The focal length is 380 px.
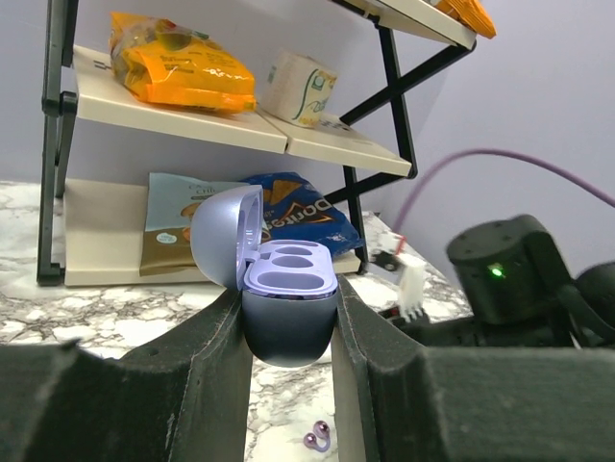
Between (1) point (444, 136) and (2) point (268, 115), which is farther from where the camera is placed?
(1) point (444, 136)

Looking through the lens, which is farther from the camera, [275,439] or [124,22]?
[124,22]

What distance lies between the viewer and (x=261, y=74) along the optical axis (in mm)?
699

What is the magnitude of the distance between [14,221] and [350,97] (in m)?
0.64

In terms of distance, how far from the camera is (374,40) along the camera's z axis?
0.76 meters

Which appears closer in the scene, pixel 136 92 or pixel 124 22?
pixel 136 92

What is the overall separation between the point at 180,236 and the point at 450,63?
483mm

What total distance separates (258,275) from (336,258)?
561 mm

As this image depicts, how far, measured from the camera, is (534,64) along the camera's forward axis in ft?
2.48

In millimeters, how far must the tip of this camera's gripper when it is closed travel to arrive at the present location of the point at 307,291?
43

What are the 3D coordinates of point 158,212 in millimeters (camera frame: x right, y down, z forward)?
(-238, -37, 587)

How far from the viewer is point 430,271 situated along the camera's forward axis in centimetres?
85.1

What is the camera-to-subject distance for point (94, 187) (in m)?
0.61

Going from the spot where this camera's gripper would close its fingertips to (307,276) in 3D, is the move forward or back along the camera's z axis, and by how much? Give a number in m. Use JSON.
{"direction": "back", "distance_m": 0.035}

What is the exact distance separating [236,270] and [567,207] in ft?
2.55

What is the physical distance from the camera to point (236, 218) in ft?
0.37

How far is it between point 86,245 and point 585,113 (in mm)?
853

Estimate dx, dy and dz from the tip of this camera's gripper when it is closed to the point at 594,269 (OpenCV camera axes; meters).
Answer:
(0.220, 0.007, 0.131)

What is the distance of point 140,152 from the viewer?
0.67 meters

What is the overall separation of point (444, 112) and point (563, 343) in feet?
2.54

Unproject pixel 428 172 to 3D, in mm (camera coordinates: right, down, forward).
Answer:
(303, -161, 963)

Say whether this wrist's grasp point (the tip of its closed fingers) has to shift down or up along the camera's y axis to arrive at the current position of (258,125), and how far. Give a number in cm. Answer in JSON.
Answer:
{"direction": "up", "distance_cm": 16.1}

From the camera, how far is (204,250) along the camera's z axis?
114mm

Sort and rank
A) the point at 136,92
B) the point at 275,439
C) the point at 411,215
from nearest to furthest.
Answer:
the point at 275,439
the point at 136,92
the point at 411,215

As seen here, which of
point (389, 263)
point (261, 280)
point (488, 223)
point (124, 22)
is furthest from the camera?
point (124, 22)

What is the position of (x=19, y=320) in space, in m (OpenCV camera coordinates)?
(-0.304, 0.089, 0.390)

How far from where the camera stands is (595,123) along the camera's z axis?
2.196ft
